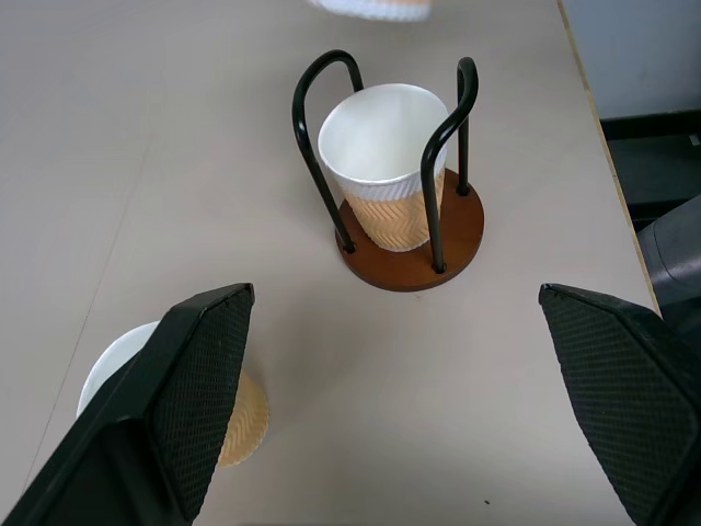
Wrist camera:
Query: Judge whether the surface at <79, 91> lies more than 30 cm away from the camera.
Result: Yes.
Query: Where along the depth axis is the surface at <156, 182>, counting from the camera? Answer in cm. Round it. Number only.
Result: 39
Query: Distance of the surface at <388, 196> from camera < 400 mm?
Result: Yes.
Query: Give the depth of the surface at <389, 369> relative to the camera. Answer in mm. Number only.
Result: 271
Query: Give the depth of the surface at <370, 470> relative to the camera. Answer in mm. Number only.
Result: 247
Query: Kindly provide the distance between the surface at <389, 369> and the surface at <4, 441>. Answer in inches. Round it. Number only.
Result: 11
